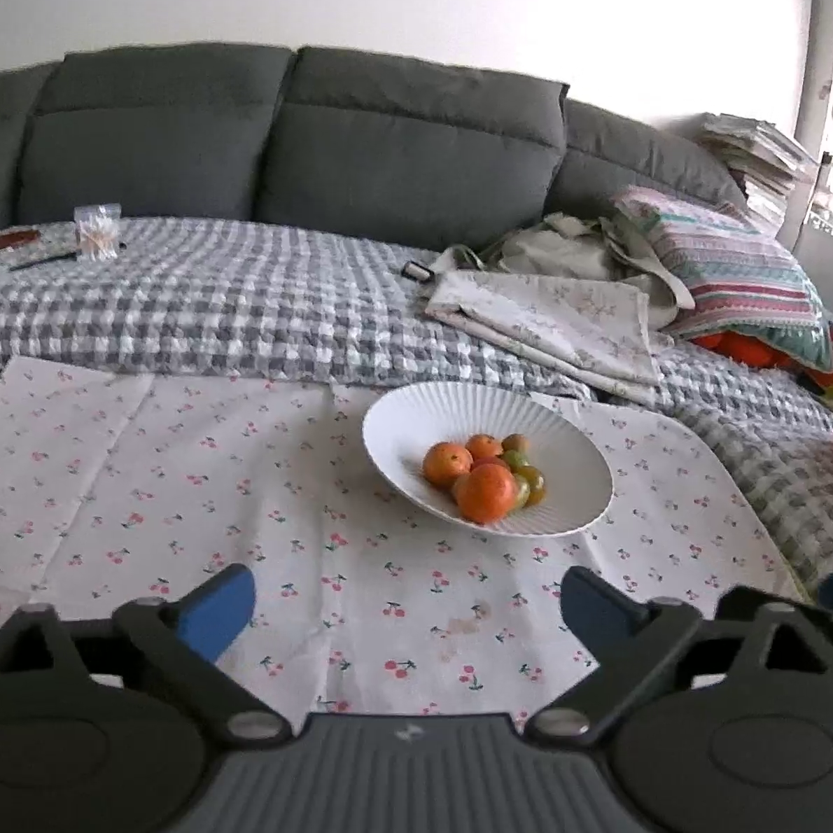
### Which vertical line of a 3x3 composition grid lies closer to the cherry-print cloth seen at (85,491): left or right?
left

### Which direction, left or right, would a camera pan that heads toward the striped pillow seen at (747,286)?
right

